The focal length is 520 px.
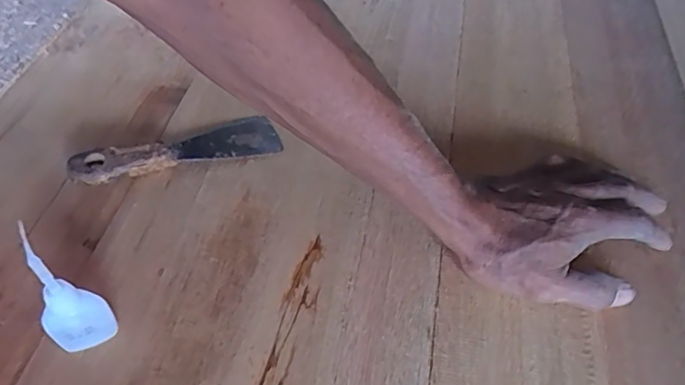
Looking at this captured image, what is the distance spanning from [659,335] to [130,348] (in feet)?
1.152

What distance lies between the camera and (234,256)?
38.0 cm

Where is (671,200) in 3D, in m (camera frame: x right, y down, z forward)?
(0.269, 0.006, 0.427)

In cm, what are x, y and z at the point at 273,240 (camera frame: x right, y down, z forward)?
(-5.1, 3.6, 38.8)

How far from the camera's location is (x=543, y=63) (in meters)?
0.524

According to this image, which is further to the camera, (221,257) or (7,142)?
(7,142)

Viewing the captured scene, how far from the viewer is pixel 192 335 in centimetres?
34.0

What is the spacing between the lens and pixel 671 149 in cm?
46.0

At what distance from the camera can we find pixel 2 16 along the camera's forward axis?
2.011m

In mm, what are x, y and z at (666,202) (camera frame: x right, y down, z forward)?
(262, 8, 422)

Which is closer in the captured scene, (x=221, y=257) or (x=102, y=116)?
(x=221, y=257)

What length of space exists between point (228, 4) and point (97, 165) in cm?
21.2

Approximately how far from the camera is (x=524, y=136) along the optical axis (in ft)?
1.522

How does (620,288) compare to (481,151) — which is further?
(481,151)

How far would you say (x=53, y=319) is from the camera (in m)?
0.301

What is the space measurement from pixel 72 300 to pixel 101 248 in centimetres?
8.4

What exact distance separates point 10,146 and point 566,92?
1.653ft

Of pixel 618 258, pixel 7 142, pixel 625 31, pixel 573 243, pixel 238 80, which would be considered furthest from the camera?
pixel 625 31

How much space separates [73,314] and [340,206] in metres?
0.198

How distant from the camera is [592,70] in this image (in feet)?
1.724

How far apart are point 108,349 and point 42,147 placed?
0.674 feet

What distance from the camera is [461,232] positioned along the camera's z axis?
0.346 meters

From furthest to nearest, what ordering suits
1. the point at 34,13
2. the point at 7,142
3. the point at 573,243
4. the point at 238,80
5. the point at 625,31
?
the point at 34,13 > the point at 625,31 > the point at 7,142 > the point at 573,243 > the point at 238,80
